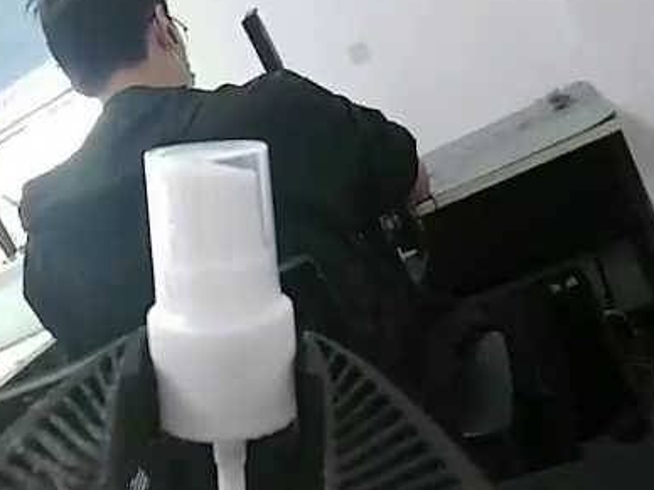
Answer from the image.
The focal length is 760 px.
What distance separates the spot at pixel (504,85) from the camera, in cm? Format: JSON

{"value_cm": 169.4}

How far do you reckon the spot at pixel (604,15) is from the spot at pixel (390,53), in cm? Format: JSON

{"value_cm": 44.7}

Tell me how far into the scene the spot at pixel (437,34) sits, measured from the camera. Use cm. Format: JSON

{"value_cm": 168.9}

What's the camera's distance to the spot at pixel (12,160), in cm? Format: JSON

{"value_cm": 211.3}

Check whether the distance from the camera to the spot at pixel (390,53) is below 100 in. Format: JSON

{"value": true}

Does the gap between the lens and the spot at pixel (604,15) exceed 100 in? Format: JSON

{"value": false}

